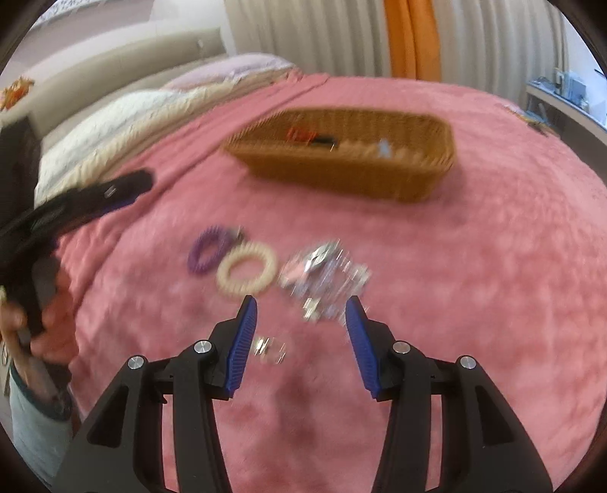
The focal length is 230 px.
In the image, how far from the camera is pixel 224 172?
0.352 metres

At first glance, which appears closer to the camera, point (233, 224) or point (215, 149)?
point (233, 224)

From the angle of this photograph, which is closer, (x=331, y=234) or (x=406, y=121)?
(x=331, y=234)

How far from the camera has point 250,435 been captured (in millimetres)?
106

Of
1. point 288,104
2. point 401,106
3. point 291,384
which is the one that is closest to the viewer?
point 291,384

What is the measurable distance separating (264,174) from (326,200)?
0.098m

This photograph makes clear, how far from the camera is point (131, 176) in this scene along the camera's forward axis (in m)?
0.129

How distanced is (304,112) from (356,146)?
0.385 feet

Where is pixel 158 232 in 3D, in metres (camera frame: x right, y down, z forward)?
(-0.191, -0.019, 0.268)

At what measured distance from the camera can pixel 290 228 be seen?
0.753 feet

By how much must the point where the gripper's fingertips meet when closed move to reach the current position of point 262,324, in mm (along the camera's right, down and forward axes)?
(-30, 19, 32)

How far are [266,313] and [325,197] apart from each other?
0.483 ft

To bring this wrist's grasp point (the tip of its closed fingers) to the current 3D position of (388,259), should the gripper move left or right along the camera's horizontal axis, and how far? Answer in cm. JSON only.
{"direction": "right", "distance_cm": 6.9}

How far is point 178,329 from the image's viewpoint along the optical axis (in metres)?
0.165

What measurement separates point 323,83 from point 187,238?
1.114 m

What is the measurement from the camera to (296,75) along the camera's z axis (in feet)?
3.494

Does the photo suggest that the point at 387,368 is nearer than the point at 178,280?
Yes

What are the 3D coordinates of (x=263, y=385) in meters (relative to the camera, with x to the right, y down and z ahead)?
(-0.025, 0.088, 0.129)

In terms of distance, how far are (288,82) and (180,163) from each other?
3.052 ft

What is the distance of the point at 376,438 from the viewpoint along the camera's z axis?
0.306 feet

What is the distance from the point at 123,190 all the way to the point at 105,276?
0.190 meters

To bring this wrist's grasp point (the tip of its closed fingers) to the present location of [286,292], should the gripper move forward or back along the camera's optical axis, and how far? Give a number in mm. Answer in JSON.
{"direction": "forward", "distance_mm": 48}

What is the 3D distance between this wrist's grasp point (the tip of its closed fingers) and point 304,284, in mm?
42

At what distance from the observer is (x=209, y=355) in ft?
0.234

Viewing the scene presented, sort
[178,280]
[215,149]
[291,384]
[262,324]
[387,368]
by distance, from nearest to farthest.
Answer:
[387,368]
[291,384]
[262,324]
[178,280]
[215,149]

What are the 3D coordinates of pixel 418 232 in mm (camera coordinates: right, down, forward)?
(106, -13, 196)

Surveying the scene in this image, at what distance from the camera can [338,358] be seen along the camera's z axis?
0.134 m
